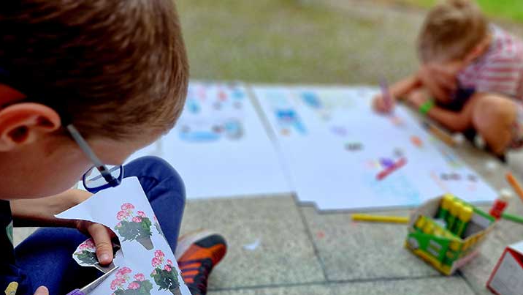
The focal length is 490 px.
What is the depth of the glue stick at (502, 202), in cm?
128.2
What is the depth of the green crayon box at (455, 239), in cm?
116.4
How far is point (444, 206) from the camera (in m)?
1.206
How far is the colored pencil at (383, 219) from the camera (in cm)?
131.0
